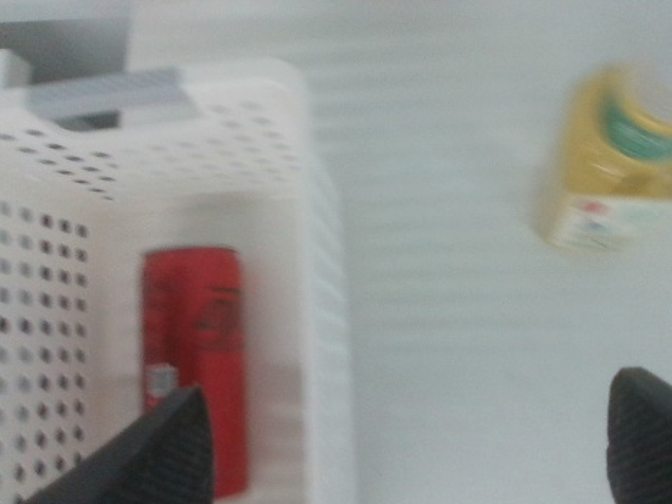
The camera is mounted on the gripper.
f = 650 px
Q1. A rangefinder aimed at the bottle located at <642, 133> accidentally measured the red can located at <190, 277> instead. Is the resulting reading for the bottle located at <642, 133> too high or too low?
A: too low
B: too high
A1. B

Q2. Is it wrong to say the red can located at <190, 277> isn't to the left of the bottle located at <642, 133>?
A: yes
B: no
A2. A

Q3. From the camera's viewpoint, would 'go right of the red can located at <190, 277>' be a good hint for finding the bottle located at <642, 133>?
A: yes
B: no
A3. A

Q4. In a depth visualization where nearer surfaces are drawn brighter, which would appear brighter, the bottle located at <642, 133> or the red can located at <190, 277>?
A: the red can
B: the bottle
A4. B

